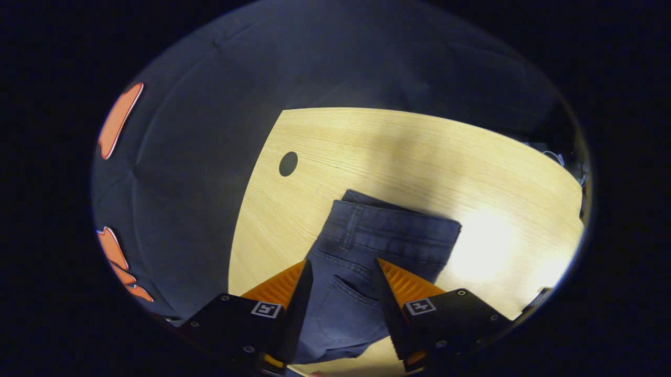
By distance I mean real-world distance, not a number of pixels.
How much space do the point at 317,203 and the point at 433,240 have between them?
0.565 ft

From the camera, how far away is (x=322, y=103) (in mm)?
422

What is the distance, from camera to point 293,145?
1.052 feet

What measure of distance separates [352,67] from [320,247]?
50.5 cm

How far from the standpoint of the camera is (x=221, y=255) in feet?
1.245

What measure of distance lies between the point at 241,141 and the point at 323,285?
0.374 meters

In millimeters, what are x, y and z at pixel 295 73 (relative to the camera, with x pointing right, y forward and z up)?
(-103, 312, 346)

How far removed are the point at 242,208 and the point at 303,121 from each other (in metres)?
0.292

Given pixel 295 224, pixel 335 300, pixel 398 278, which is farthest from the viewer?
pixel 295 224

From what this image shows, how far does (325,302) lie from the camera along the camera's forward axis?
196 millimetres

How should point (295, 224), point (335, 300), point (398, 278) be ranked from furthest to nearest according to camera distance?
point (295, 224) → point (335, 300) → point (398, 278)

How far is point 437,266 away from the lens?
138 millimetres

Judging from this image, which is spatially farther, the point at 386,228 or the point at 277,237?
the point at 277,237

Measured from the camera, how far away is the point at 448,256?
0.137 metres

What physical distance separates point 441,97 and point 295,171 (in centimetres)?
59.1

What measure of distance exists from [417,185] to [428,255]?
0.299 feet

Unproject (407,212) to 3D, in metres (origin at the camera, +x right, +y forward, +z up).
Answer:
(0.079, 0.173, -0.025)

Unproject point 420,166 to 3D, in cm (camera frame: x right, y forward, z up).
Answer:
(10.0, 18.1, 3.5)

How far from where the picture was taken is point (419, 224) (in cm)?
16.3

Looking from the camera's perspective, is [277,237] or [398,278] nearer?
[398,278]

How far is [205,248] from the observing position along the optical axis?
325mm

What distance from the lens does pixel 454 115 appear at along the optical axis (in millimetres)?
434

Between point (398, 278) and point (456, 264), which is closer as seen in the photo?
point (398, 278)
